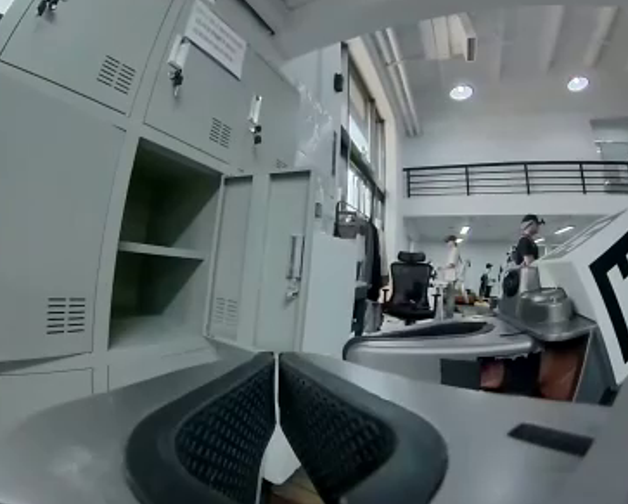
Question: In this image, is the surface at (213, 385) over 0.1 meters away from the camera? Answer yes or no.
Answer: no

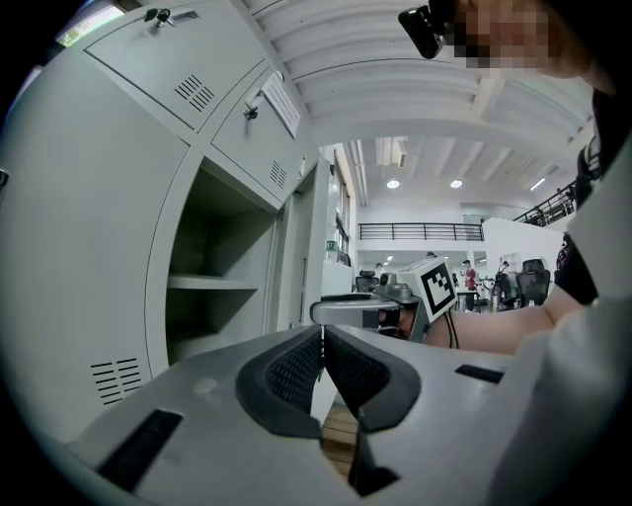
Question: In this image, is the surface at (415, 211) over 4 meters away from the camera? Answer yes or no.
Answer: yes

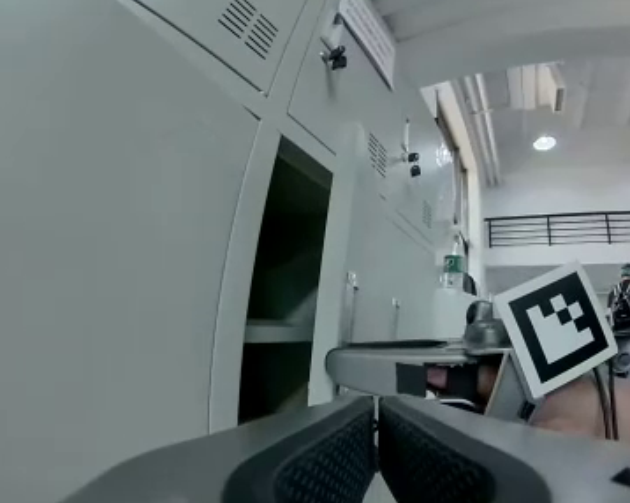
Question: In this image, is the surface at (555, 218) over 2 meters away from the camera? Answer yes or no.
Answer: yes

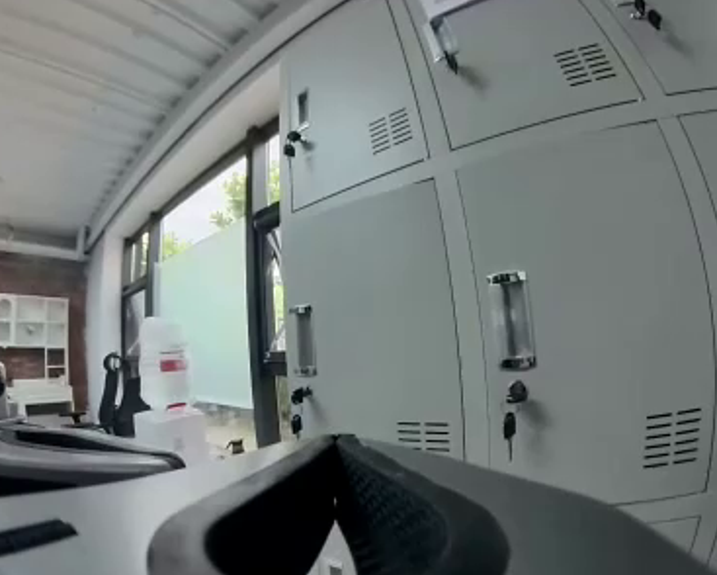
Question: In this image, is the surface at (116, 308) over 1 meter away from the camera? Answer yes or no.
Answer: yes

